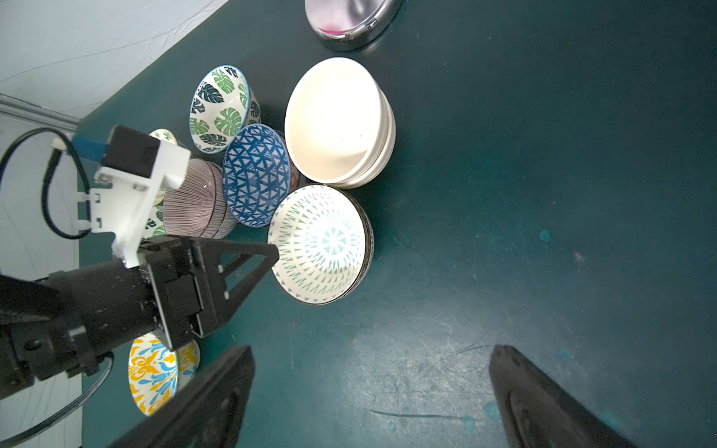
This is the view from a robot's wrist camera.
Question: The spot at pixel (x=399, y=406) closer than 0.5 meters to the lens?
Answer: yes

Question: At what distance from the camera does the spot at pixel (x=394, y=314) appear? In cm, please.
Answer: about 30.0 centimeters

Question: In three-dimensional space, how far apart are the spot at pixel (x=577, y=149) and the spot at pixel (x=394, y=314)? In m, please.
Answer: about 0.247 meters

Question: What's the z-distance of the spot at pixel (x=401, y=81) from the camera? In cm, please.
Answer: about 32.3 centimeters

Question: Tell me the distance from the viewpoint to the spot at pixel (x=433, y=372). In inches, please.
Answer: about 11.0 inches

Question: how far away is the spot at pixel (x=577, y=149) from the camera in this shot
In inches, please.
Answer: about 9.7 inches

